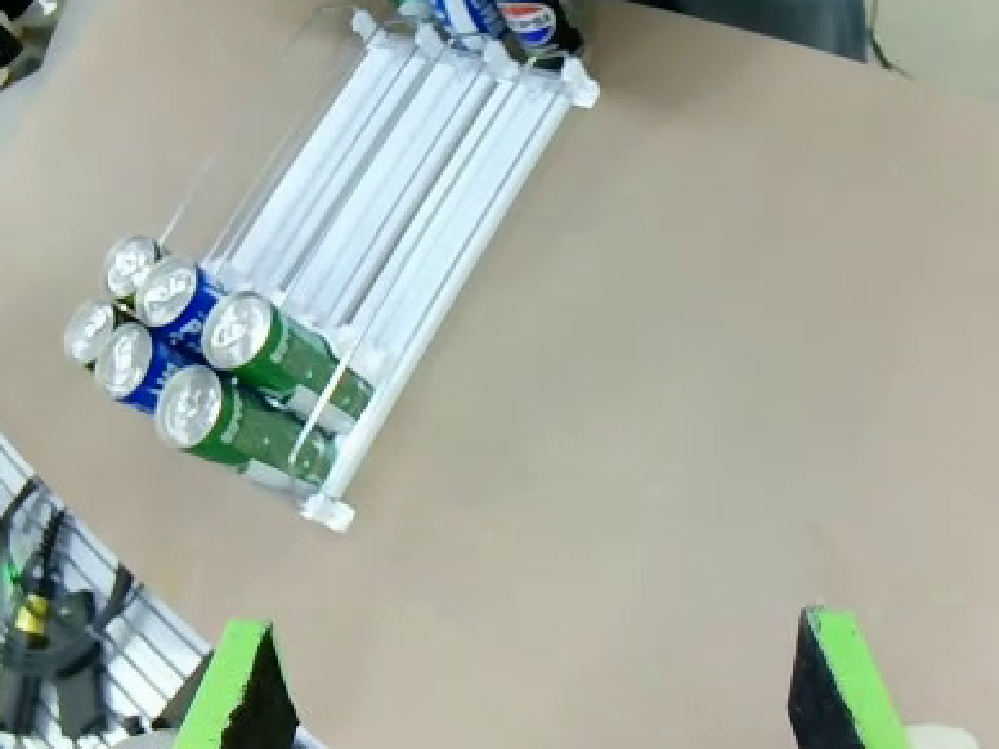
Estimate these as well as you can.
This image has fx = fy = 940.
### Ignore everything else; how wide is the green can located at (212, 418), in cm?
4.5 centimetres

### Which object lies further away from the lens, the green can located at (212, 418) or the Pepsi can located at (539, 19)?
The Pepsi can

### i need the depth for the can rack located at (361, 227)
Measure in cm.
71.6 centimetres

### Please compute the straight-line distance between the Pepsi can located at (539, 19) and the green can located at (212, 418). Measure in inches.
14.5 inches

